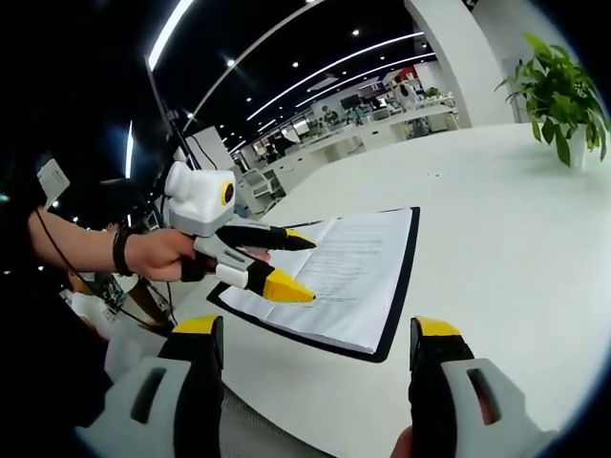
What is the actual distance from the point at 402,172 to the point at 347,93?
5.91 metres

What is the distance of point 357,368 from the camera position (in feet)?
0.60

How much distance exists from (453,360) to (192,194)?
251 mm

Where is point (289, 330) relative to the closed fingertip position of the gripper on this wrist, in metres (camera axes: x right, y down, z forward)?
(-0.038, 0.080, 0.143)

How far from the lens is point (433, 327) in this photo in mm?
105

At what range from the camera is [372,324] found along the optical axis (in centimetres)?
21.2

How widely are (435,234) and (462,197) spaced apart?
0.14 meters

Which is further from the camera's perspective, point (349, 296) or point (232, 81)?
point (232, 81)

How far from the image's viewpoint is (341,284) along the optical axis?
297 mm

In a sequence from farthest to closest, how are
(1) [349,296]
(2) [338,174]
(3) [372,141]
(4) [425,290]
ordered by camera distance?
(3) [372,141] > (2) [338,174] > (1) [349,296] > (4) [425,290]

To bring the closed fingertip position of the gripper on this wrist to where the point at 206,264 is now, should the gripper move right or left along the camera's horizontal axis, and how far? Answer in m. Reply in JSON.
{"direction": "left", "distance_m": 0.118}

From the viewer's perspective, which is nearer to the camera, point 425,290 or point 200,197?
point 200,197

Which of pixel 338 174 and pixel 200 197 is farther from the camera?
pixel 338 174

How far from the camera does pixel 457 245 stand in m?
0.25

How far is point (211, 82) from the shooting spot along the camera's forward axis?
258.4 cm

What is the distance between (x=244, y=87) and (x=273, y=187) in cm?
273.4

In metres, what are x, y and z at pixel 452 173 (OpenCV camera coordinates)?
(0.372, -0.160, 0.426)

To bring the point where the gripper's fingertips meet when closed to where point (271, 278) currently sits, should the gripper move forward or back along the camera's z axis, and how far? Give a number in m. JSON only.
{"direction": "forward", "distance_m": 0.059}

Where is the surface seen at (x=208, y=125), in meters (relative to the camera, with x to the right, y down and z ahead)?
(-2.737, -2.836, 4.246)

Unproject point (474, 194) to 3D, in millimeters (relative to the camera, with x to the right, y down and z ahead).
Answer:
(336, -82, 317)

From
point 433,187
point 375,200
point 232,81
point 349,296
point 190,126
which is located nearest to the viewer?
point 349,296

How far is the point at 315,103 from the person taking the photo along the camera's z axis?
5.12 metres

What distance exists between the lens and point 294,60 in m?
3.04

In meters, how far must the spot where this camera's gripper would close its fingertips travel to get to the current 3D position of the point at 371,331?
0.12

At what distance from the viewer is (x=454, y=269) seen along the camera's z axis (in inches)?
8.69

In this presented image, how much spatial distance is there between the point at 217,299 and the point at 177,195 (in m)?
0.36

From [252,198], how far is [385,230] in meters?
3.58
